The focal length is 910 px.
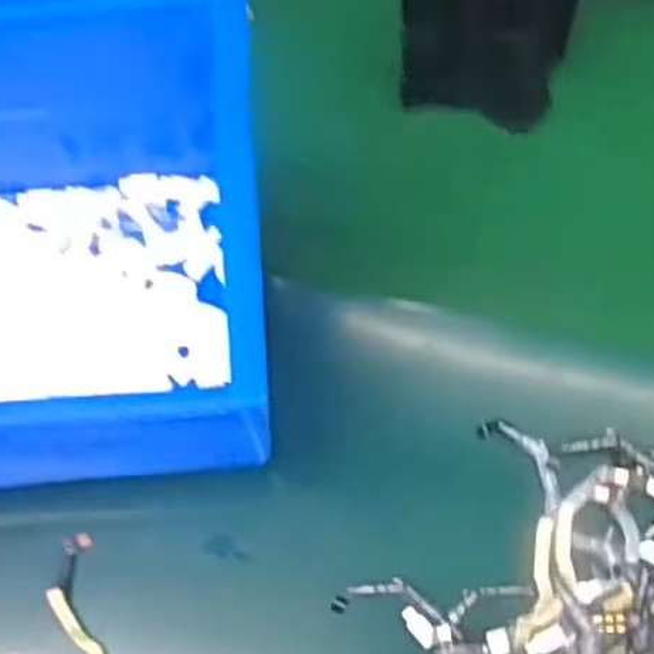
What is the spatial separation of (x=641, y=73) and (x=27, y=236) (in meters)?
0.20

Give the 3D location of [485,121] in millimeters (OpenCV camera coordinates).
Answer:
(50, -64, 296)

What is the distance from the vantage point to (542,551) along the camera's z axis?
22.1 centimetres

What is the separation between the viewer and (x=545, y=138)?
0.29m

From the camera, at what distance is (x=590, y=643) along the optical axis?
0.21 meters

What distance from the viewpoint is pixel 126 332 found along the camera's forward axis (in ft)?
0.84

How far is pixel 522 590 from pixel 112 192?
160 millimetres

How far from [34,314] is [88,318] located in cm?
1.6

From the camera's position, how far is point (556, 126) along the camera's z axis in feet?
0.97

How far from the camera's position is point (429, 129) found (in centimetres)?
29.3

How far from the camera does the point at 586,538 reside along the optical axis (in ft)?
0.73

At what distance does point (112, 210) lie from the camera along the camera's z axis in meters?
0.27

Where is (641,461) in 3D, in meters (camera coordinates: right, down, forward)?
(0.080, 0.034, 0.227)

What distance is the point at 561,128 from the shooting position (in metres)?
0.30

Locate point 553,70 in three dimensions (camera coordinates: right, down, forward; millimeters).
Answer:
(74, -82, 305)
